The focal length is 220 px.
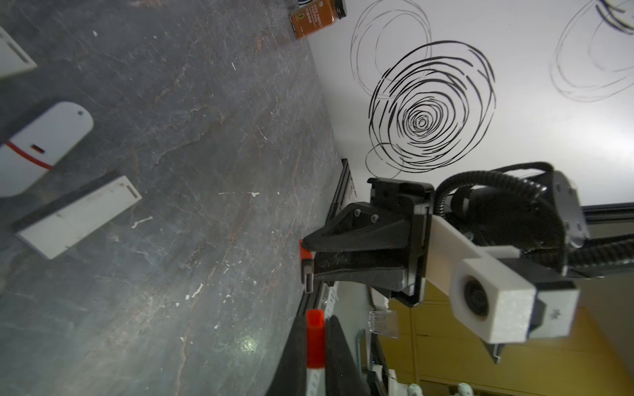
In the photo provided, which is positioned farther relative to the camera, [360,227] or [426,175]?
[426,175]

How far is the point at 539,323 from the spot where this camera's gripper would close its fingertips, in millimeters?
110

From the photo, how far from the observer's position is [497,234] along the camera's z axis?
192 millimetres

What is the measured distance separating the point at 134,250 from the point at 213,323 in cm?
9.8

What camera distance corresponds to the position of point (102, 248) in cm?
14.2

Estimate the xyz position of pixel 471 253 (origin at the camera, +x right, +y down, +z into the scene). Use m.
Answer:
(0.098, 0.031, 0.139)

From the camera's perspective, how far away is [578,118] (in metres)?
0.539

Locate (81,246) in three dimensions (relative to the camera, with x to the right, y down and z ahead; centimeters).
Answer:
(-14.0, 2.6, 13.3)

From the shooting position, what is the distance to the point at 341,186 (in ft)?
2.114

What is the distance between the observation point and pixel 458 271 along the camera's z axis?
0.132m

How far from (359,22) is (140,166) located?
584 millimetres

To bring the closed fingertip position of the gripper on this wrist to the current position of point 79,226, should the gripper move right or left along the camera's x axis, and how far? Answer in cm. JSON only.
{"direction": "left", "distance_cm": 13.6}

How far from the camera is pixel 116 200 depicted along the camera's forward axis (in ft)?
0.475

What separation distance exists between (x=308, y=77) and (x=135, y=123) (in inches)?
16.40

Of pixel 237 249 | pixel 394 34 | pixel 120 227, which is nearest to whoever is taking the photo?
pixel 120 227

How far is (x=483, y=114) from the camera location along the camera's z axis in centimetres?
57.9

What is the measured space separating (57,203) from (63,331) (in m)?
0.067

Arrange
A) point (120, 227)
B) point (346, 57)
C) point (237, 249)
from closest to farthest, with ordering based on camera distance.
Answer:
point (120, 227) → point (237, 249) → point (346, 57)

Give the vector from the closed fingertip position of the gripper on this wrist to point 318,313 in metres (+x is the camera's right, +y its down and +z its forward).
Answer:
(0.001, -0.003, 0.003)

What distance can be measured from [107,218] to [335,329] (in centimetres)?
15.4

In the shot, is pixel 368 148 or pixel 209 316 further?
pixel 368 148

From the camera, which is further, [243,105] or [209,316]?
[243,105]

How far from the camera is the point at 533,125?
1.864 feet

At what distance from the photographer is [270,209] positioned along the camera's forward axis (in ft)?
1.031

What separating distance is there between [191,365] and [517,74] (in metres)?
0.783

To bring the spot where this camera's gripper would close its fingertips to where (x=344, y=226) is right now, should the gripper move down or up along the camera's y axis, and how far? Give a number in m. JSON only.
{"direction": "up", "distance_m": 0.028}

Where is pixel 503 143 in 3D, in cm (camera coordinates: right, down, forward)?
(51.8, -14.6, 60.7)
